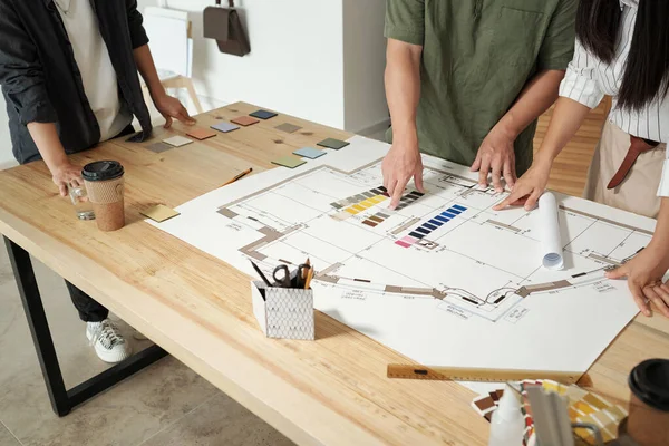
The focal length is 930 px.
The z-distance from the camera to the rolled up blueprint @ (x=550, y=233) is 1.92 metres.
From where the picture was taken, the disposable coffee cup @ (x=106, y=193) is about 1.98 metres away.
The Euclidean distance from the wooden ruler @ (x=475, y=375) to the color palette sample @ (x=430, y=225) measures 0.50 metres.
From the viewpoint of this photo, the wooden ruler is 1.59 metres away.
